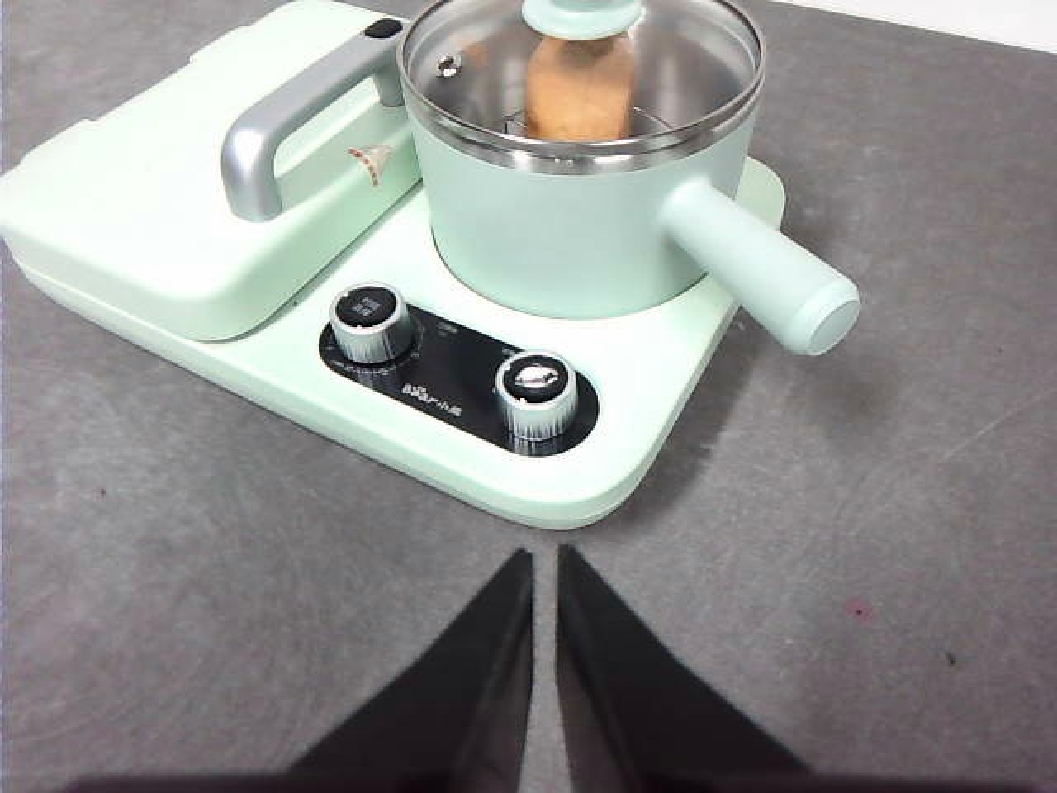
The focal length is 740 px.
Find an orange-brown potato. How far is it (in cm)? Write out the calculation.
Pixel: (580, 88)
Endpoints: (527, 87), (633, 87)
Size in the image = 633 - 527 = 106 px
Real size ~ 4.7 cm
Depth = focal length * real size / size in the image = 740 * 4.7 / 106 = 32.8 cm
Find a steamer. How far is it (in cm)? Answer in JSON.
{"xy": [570, 215], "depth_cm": 30.2}
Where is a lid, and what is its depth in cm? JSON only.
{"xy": [661, 75], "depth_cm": 36.8}
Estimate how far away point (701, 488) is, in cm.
35.3
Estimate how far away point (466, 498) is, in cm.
31.2
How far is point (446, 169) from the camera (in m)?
0.32
